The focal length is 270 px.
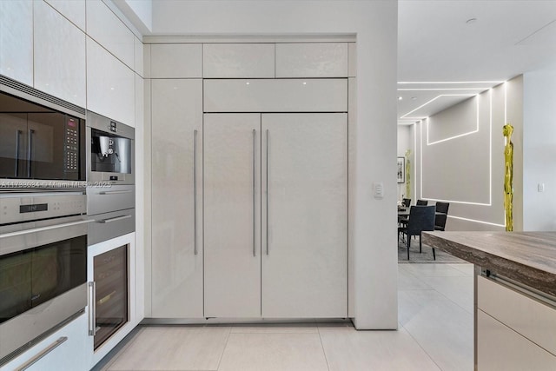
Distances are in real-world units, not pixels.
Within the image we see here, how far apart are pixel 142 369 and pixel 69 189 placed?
1.28m

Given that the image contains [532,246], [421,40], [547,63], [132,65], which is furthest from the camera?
[547,63]

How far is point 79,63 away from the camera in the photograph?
1609 millimetres

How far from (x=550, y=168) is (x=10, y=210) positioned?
678cm

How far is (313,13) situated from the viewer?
2285mm

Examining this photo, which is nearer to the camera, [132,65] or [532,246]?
[532,246]

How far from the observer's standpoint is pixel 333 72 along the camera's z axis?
2.35 metres

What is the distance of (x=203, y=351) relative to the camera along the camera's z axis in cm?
205

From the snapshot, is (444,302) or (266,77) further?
(444,302)

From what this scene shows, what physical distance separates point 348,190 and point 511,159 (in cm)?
421

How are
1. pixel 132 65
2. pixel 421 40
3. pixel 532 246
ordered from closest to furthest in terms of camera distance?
pixel 532 246 → pixel 132 65 → pixel 421 40

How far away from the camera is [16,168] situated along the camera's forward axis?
3.92ft

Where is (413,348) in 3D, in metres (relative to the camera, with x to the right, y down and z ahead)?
(1.03, 1.24, 2.08)

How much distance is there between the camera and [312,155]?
92.6 inches

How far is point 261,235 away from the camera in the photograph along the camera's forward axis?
2.35 metres

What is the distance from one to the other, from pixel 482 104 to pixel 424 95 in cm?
119

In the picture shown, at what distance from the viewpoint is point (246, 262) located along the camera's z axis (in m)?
2.35

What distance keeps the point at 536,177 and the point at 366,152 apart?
4341mm

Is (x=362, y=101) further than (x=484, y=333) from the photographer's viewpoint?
Yes

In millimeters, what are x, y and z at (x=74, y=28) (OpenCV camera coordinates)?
(-1167, -900, 1572)

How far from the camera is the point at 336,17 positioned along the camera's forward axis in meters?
2.29

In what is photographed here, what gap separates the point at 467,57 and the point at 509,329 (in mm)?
4258

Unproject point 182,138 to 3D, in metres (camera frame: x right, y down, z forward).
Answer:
(-0.82, -0.40, 2.35)
